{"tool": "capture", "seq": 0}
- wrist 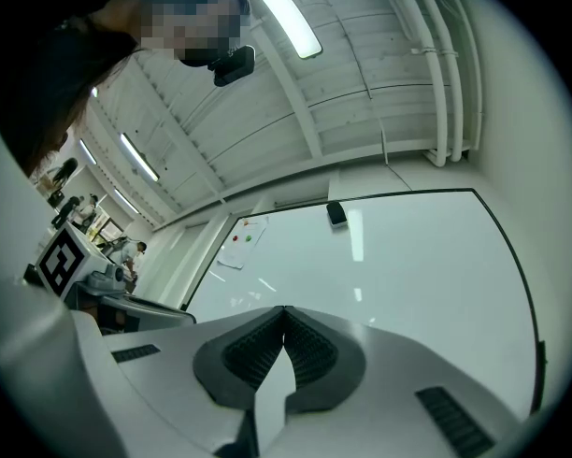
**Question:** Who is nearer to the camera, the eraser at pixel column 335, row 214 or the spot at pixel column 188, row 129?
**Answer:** eraser at pixel column 335, row 214

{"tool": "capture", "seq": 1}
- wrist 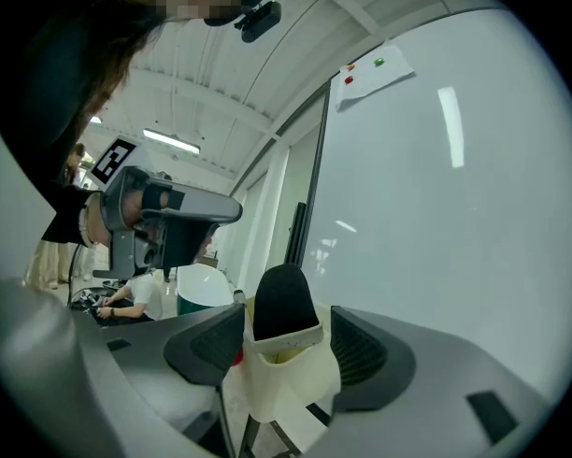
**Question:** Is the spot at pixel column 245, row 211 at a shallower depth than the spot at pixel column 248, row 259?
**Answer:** nope

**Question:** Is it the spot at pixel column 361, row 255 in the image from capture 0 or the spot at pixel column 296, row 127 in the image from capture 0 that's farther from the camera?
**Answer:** spot at pixel column 296, row 127 in the image from capture 0

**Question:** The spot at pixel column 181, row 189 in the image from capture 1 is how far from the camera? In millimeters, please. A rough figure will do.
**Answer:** 121

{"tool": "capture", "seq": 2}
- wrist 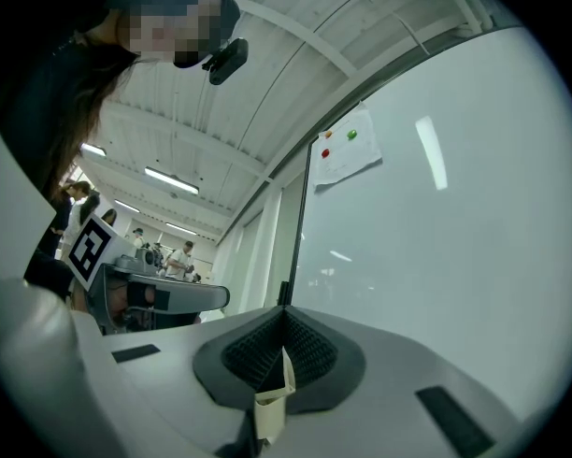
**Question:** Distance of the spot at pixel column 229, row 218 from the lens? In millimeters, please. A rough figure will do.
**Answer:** 3791

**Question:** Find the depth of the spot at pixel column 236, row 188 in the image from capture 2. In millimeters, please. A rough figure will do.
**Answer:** 2807

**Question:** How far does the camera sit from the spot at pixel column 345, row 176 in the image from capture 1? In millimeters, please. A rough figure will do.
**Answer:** 217

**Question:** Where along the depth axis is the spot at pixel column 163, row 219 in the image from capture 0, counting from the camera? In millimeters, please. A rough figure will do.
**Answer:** 4219

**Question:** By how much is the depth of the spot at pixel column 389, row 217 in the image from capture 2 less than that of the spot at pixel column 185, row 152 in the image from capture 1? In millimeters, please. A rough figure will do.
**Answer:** 2321

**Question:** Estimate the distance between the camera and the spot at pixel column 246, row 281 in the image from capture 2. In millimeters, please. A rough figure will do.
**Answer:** 1702

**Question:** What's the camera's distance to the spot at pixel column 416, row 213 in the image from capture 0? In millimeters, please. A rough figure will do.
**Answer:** 373

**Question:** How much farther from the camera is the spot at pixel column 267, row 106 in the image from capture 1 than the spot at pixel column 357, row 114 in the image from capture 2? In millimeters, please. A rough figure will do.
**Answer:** 1230

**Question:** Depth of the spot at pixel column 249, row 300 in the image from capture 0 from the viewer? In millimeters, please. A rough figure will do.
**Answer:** 420

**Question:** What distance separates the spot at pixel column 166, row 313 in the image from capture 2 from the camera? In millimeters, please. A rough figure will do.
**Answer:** 96

